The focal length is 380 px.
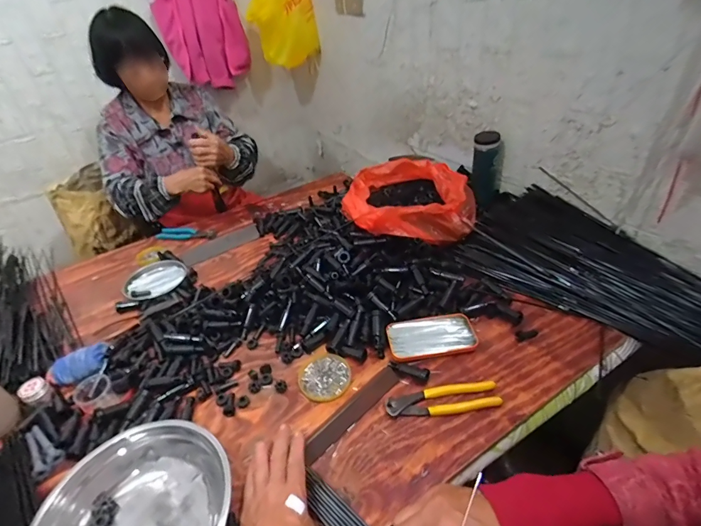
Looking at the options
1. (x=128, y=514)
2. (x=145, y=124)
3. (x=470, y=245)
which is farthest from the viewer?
(x=145, y=124)

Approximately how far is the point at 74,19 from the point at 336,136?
1.028m

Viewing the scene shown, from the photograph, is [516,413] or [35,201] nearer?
[516,413]

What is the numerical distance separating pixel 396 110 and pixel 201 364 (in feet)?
3.460

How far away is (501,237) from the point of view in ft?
2.759

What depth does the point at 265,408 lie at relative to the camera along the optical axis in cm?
58.7

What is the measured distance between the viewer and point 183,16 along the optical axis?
144.9 cm

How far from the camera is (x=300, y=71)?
1.697 m

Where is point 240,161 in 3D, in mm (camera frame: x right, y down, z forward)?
(-355, -325, 1227)

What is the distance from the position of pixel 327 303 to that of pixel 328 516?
0.343 m

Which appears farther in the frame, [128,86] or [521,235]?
[128,86]

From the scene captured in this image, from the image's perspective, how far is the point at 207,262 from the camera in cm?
92.2

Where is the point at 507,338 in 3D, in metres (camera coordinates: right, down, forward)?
(0.268, 0.128, 0.654)

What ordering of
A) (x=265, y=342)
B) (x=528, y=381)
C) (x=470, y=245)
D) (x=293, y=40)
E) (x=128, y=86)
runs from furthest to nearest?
(x=293, y=40)
(x=128, y=86)
(x=470, y=245)
(x=265, y=342)
(x=528, y=381)

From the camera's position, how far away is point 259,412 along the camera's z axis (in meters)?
0.584

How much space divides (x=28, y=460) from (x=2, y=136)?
1439mm

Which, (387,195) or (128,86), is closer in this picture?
(387,195)

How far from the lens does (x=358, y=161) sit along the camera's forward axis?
168.4 centimetres

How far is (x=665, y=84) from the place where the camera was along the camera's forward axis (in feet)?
1.974

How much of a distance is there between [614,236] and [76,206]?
62.46 inches

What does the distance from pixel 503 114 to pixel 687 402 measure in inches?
27.61

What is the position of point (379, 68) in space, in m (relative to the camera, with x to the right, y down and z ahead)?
(0.099, -0.655, 1.296)

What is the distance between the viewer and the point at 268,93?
184.7 centimetres
